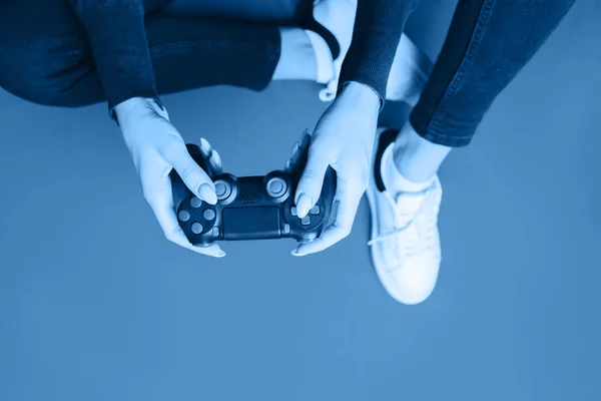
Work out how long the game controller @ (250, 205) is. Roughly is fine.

About 15 cm

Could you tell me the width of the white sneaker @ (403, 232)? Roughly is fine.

About 9 cm

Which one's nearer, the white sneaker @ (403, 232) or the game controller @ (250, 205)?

The game controller

